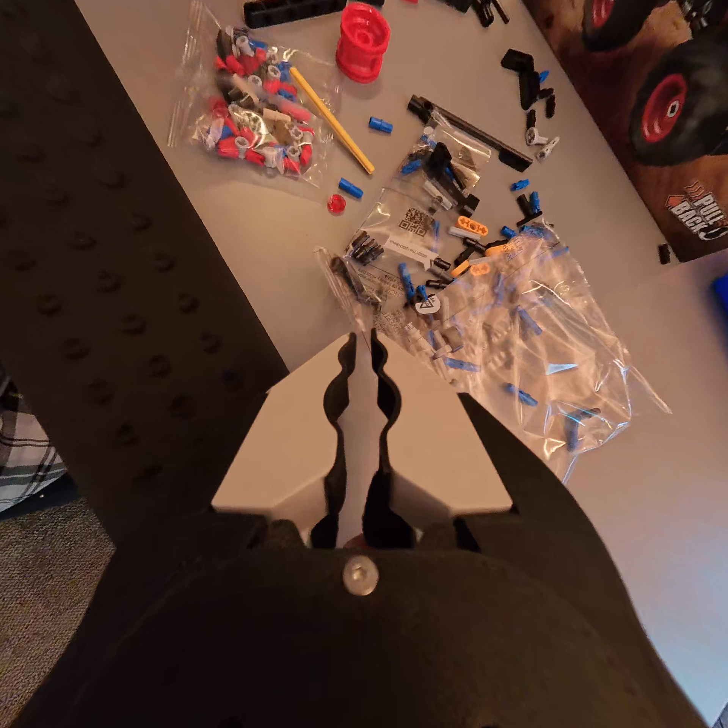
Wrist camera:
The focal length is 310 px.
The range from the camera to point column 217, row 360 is 0.14 m.
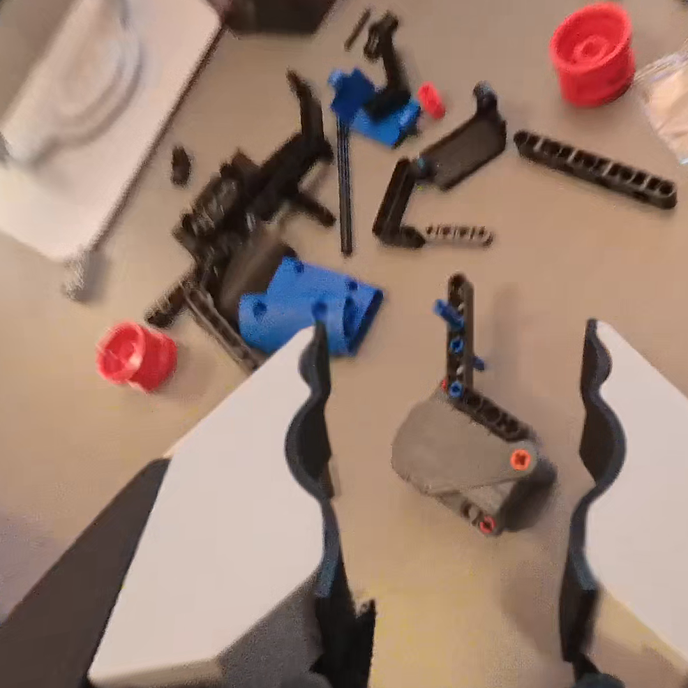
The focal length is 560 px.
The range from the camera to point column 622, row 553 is 0.07 m.
